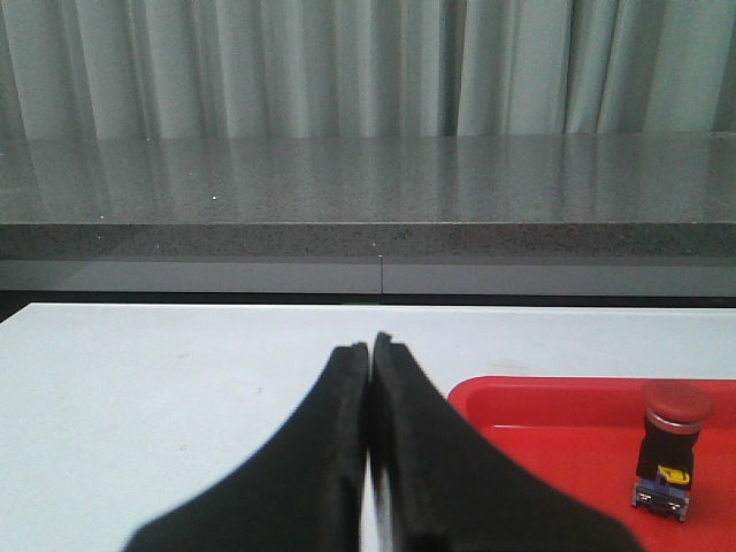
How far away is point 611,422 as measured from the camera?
1.394ft

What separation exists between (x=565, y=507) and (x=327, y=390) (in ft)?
0.15

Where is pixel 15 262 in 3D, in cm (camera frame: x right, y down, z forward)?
(-41.7, 1.5, 67.1)

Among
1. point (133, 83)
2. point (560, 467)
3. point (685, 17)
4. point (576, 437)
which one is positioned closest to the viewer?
point (560, 467)

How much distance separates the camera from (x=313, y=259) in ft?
2.10

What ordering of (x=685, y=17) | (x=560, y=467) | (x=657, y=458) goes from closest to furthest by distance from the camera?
(x=657, y=458)
(x=560, y=467)
(x=685, y=17)

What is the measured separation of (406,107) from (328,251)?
0.67 meters

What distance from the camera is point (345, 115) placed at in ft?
4.04

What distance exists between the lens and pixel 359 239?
0.62 metres

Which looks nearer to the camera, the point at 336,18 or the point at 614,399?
the point at 614,399

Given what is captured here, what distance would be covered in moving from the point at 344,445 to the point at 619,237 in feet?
1.91

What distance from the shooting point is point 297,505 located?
2.46 inches

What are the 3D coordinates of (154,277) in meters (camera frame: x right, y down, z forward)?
(-0.251, 0.032, 0.665)

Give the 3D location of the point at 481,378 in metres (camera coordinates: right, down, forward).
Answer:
(0.088, 0.100, 0.441)

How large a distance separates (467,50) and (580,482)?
0.94m

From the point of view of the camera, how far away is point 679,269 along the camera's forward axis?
1.980ft

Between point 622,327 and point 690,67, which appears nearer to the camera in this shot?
point 622,327

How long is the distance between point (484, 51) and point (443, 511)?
3.898ft

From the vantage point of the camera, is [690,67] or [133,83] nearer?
[690,67]

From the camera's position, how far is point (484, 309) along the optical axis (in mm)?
626

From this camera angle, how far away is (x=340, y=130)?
1.25 m

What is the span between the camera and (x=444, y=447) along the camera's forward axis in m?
0.08

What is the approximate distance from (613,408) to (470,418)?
10.6 cm
